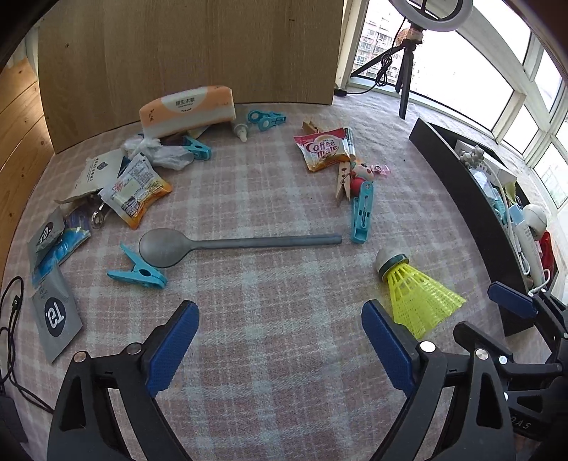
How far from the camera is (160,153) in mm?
191

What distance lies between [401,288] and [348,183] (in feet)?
0.378

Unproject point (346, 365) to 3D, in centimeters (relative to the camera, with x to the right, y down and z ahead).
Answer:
(4.6, 8.7, 13.0)

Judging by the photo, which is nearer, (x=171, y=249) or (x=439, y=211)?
(x=171, y=249)

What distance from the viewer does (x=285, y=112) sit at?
0.954 ft

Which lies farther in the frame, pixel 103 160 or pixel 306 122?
pixel 306 122

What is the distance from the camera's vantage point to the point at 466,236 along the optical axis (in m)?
0.203

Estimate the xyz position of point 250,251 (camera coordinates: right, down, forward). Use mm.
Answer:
(-24, 9, 169)

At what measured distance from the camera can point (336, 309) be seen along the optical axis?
0.151m

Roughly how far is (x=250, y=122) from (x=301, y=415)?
323mm

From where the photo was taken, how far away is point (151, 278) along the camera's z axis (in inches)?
5.51

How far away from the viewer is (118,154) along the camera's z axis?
0.192 metres

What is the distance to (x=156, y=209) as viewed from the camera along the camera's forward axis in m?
0.183

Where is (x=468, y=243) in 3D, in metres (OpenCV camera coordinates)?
(0.233, 0.003, 0.198)

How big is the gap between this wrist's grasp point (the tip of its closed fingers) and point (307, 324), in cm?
3.4

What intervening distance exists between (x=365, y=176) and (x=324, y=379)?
7.36 inches

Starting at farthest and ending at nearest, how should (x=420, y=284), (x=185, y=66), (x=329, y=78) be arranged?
1. (x=329, y=78)
2. (x=185, y=66)
3. (x=420, y=284)

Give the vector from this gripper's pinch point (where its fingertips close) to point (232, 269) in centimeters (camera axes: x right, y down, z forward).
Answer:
(-3.6, -1.3, 3.0)

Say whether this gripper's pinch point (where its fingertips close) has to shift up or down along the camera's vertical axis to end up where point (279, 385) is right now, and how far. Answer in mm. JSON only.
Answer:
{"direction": "down", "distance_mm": 61}

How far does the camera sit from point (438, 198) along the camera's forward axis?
230mm

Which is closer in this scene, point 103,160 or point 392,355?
point 392,355

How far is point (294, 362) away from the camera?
0.426 feet

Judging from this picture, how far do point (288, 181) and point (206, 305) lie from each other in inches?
5.47

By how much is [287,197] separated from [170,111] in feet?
0.550

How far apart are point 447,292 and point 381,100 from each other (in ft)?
1.518

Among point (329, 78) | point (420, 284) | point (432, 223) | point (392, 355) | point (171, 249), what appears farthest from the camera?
point (329, 78)

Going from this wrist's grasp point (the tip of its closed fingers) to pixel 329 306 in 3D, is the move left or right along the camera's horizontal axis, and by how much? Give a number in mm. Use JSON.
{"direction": "right", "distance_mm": 36}
